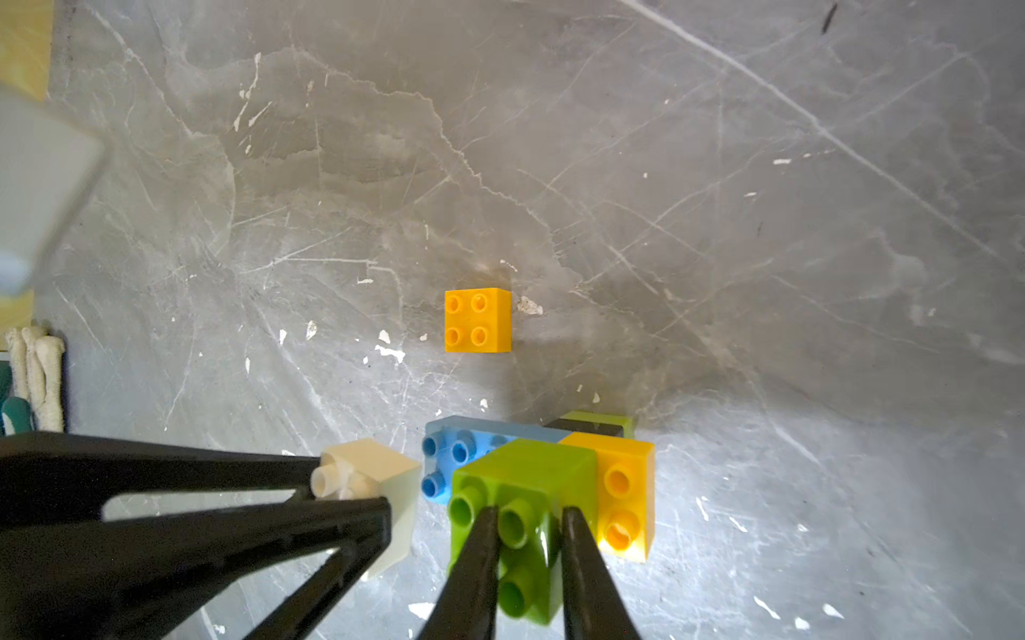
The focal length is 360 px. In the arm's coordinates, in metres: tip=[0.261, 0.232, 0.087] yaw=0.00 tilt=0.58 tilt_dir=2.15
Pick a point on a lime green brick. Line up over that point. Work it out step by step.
Lime green brick: at (531, 476)
Where the gripper would land: (528, 524)
Offset right in the image ≈ 0.002 m
Offset up in the image ≈ 0.013 m
Image right, in the arm's axes = (cos(yaw), sin(yaw)) = (cos(0.00), sin(0.00)) = (1.000, 0.000)
Image up, in the arm's axes = (-sin(yaw), cos(yaw)) = (0.000, 1.000)
Move = offset right × image right + offset up × image up = 0.002 × (1.000, 0.000) + 0.013 × (0.000, 1.000) = (0.002, 0.013) m
Goal = tip + move = (0.261, 0.232) + (0.002, 0.013) = (0.263, 0.245) m
Length of the move = √(0.002² + 0.013²) = 0.013 m
Lined up before the move (within 0.02 m)? 0.013 < 0.02, so yes
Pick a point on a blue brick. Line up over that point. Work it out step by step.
Blue brick: at (460, 438)
Where the gripper would land: (528, 524)
Offset right in the image ≈ -0.037 m
Offset up in the image ≈ 0.009 m
Image right, in the arm's axes = (cos(yaw), sin(yaw)) = (cos(0.00), sin(0.00)) = (1.000, 0.000)
Image up, in the arm's axes = (-sin(yaw), cos(yaw)) = (0.000, 1.000)
Move = offset right × image right + offset up × image up = -0.037 × (1.000, 0.000) + 0.009 × (0.000, 1.000) = (-0.037, 0.009) m
Goal = tip + move = (0.261, 0.232) + (-0.037, 0.009) = (0.224, 0.241) m
Length of the move = √((-0.037)² + 0.009²) = 0.038 m
Lined up before the move (within 0.02 m)? 0.038 ≥ 0.02, so no
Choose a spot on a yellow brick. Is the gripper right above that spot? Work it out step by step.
Yellow brick: at (478, 310)
Where the gripper would land: (528, 524)
Offset right in the image ≈ -0.049 m
Offset up in the image ≈ 0.056 m
Image right, in the arm's axes = (cos(yaw), sin(yaw)) = (cos(0.00), sin(0.00)) = (1.000, 0.000)
Image up, in the arm's axes = (-sin(yaw), cos(yaw)) = (0.000, 1.000)
Move = offset right × image right + offset up × image up = -0.049 × (1.000, 0.000) + 0.056 × (0.000, 1.000) = (-0.049, 0.056) m
Goal = tip + move = (0.261, 0.232) + (-0.049, 0.056) = (0.212, 0.288) m
Length of the move = √((-0.049)² + 0.056²) = 0.074 m
Lined up (within 0.02 m)? 0.074 ≥ 0.02, so no
